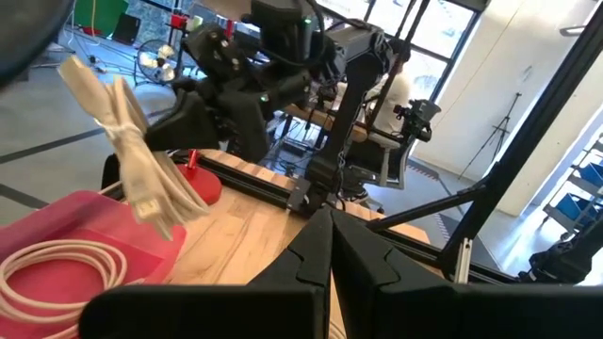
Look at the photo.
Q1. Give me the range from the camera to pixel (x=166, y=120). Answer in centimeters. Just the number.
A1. 30.4

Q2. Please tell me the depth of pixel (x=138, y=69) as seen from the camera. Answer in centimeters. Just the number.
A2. 417.9

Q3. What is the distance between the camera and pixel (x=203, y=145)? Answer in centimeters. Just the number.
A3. 32.0

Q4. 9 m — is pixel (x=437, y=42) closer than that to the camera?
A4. yep

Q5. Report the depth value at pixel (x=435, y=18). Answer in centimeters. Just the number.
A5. 430.8

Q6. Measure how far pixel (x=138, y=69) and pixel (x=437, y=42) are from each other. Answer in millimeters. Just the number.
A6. 4256

